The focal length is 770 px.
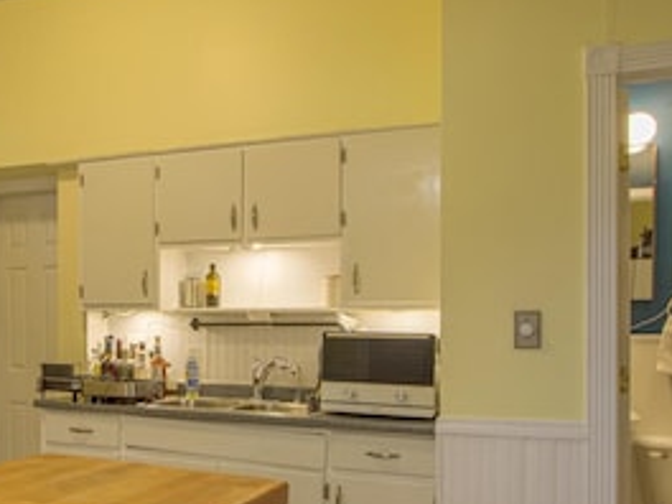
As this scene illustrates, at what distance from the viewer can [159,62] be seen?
13.3 feet

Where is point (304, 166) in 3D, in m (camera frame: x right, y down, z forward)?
(-0.17, -0.39, 3.73)

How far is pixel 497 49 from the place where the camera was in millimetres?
3055

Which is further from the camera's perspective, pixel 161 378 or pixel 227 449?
pixel 161 378

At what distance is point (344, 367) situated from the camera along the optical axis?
326 cm

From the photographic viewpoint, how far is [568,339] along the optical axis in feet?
9.45

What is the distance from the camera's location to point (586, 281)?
2879mm

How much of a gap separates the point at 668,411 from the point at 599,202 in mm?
1857

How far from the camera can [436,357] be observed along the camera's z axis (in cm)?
328

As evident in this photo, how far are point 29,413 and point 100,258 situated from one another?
1155 mm

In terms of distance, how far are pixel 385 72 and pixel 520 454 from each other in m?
1.82

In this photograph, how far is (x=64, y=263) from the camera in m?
4.13

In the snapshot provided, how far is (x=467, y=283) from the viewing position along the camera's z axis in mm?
2982

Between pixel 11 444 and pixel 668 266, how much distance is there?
374 cm

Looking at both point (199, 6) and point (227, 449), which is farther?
point (199, 6)

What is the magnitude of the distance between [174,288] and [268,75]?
115 centimetres

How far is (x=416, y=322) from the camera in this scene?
12.2 feet

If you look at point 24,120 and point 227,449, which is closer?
point 227,449

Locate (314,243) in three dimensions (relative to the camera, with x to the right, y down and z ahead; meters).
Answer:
(-0.12, -0.03, 3.75)

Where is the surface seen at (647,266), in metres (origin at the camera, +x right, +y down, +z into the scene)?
(1.53, 0.10, 4.40)

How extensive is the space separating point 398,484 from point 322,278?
1.17 metres
